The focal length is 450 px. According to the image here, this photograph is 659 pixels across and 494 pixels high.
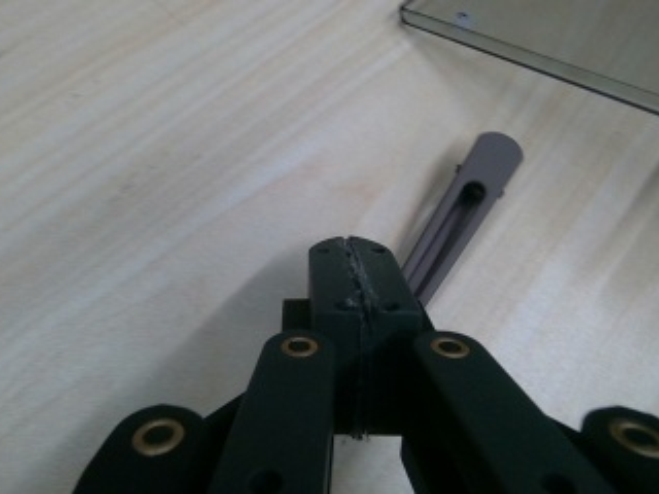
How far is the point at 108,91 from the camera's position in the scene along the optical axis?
4.98 inches

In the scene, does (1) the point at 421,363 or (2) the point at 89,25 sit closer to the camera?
(1) the point at 421,363

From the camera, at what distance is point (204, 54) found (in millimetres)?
137

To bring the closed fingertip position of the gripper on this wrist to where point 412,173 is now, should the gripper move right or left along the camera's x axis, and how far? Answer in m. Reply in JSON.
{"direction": "right", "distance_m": 0.021}

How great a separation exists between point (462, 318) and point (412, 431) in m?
0.051

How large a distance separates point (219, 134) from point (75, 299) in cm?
5.8

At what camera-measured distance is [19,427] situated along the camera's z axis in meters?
0.093

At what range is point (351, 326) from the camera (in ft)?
0.253

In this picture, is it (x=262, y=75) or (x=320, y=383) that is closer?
(x=320, y=383)

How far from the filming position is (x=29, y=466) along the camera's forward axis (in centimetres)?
9.0

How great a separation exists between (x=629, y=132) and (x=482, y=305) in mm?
86

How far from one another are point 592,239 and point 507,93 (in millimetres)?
55

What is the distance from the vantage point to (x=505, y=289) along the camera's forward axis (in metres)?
0.125

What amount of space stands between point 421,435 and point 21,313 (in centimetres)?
9.3

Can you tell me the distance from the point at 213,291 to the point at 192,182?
3.2cm

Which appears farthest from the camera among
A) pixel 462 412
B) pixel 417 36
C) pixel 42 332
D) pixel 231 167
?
pixel 417 36

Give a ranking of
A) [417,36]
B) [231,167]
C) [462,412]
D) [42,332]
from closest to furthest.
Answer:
[462,412], [42,332], [231,167], [417,36]

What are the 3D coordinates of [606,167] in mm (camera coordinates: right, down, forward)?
(88, -25, 146)

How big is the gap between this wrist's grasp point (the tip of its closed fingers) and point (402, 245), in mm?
21

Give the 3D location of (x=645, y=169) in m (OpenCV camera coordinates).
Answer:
(0.102, -0.025, 0.149)

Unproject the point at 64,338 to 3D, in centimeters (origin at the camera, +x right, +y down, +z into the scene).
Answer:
(-6.2, 2.1, 10.1)

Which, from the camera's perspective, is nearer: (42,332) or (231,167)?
(42,332)

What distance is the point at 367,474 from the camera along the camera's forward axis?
0.323ft

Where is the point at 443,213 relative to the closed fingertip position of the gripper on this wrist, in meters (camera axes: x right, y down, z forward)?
(0.026, -0.017, 0.006)

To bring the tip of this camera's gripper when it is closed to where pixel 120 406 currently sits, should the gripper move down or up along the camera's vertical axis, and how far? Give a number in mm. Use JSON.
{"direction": "down", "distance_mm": 28}

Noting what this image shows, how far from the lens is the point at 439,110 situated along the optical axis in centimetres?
14.4

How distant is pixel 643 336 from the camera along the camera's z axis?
0.414ft
